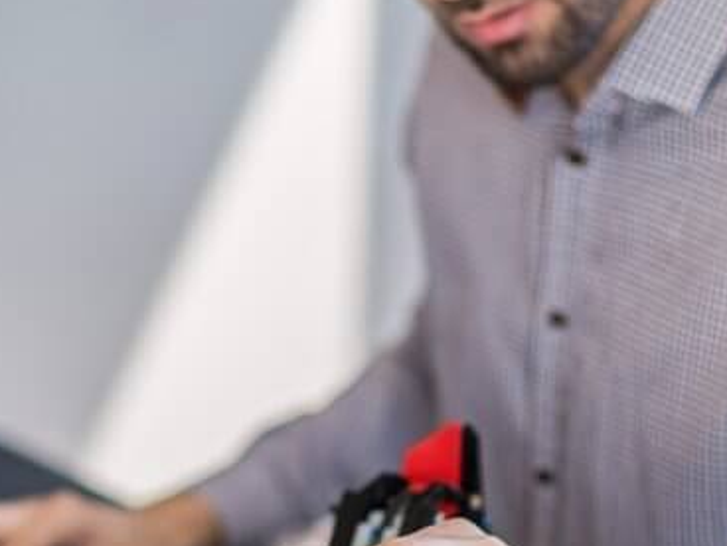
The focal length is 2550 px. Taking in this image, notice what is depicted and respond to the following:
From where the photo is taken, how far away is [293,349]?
3.72 metres

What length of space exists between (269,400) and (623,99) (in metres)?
2.01

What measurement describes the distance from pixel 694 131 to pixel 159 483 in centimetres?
203

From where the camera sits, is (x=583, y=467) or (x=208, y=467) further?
(x=208, y=467)

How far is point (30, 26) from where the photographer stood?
3.42 m

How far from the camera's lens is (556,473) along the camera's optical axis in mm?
1825

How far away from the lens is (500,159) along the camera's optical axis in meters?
1.92

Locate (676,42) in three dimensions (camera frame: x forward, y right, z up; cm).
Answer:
(171, 20, 15)

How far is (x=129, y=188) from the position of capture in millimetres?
3531

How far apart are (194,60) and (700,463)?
196cm

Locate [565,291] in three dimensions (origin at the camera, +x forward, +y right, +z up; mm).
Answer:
(1811, 142, -14)

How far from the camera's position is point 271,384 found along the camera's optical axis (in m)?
3.71

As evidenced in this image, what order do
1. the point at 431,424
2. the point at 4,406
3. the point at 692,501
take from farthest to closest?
the point at 4,406 → the point at 431,424 → the point at 692,501

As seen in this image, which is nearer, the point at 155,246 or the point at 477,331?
the point at 477,331

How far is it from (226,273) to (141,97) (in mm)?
293

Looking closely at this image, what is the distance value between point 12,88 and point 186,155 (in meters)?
0.28

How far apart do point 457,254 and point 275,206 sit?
1.71 m

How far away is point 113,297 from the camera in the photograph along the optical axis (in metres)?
3.55

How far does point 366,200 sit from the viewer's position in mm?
3730

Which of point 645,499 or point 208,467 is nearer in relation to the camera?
point 645,499

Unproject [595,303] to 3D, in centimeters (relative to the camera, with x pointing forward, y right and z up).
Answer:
(179, 16, -2)

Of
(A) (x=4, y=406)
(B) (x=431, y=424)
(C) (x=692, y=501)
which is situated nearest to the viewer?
(C) (x=692, y=501)

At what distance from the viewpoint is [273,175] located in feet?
12.0
